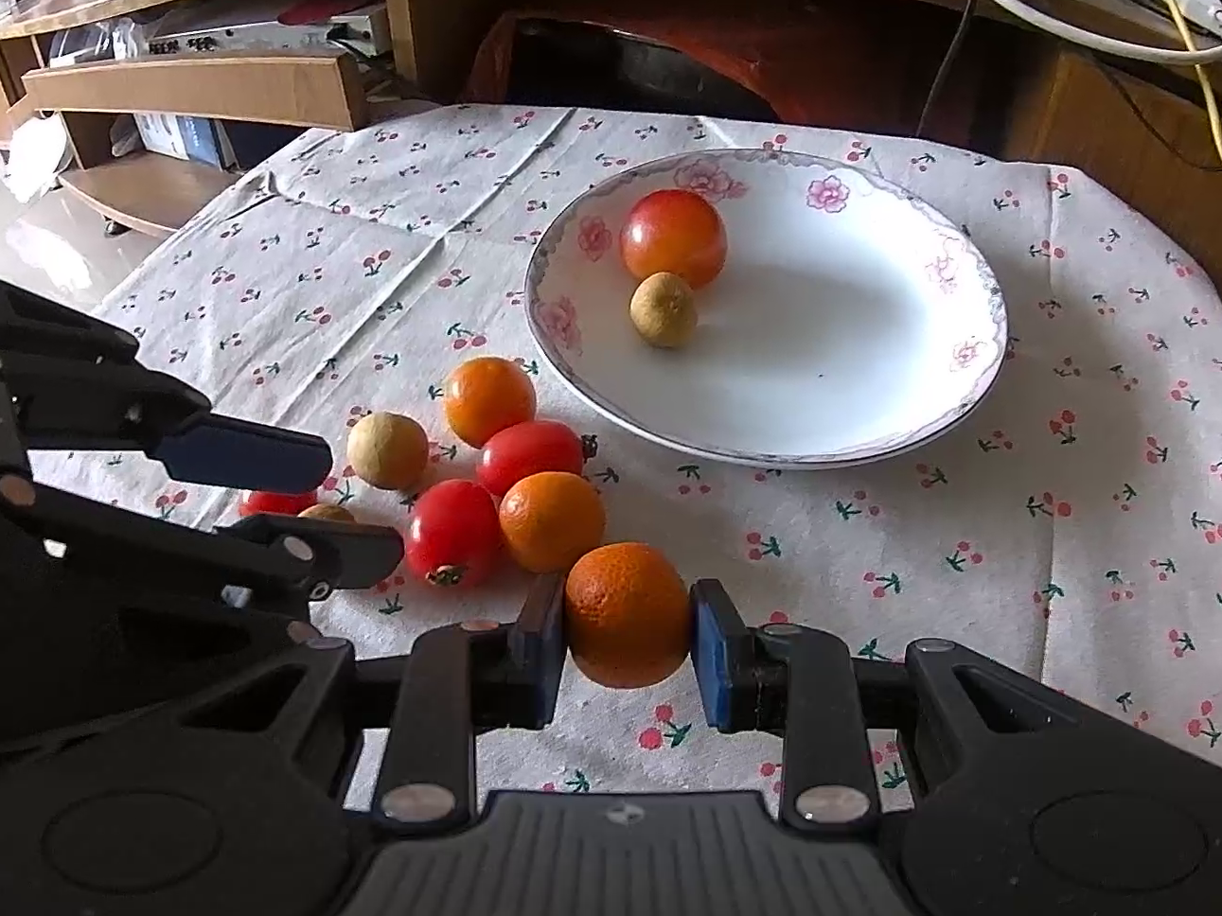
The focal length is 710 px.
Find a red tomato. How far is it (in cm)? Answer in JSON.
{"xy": [453, 540], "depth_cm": 20.1}
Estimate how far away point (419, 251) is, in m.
0.326
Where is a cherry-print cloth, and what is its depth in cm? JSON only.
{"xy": [1084, 532], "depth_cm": 21.2}
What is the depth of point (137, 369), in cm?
13.7
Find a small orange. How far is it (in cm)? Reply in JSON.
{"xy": [627, 600], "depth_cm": 12.9}
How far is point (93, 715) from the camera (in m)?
0.064
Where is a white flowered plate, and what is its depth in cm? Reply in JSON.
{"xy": [853, 323], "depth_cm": 27.3}
